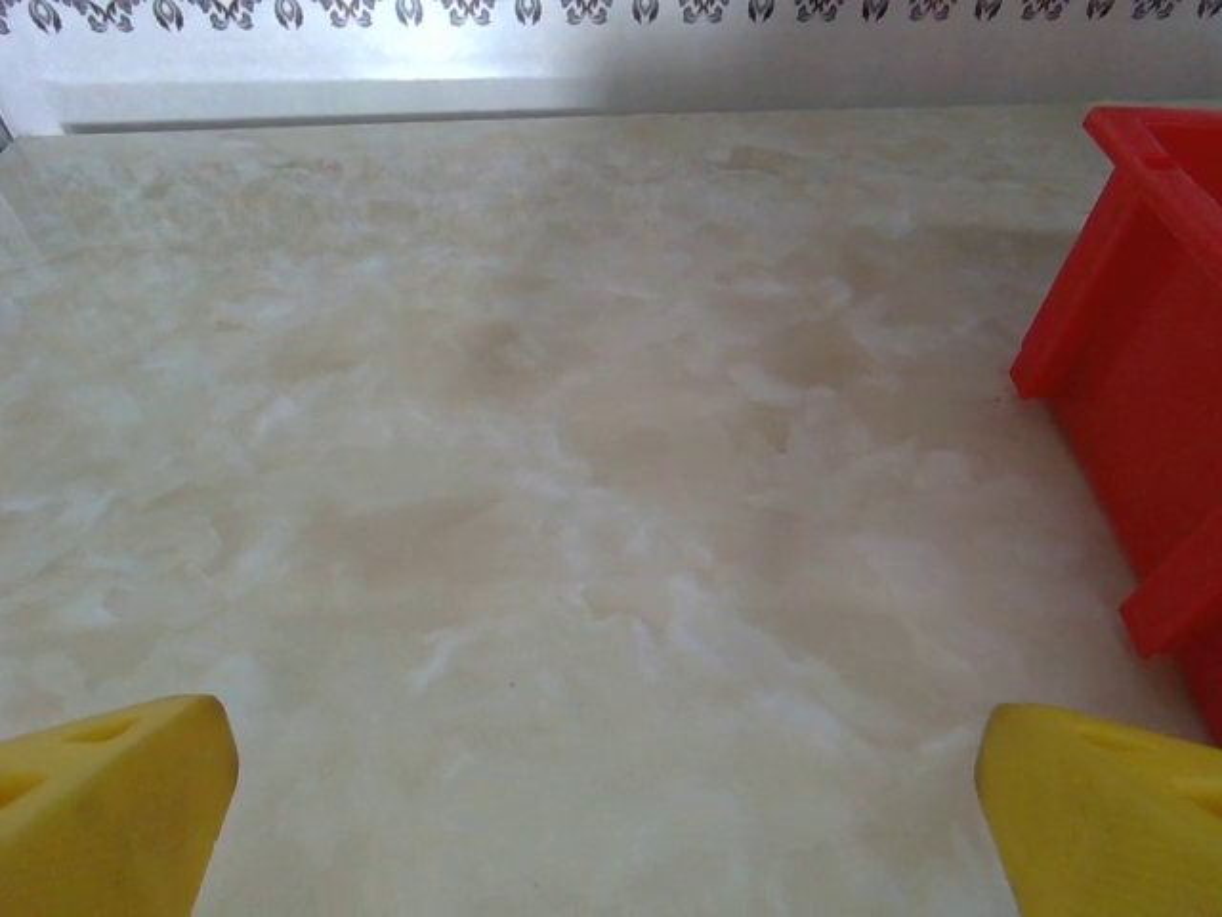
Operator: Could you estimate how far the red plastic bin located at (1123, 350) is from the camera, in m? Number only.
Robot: 0.202
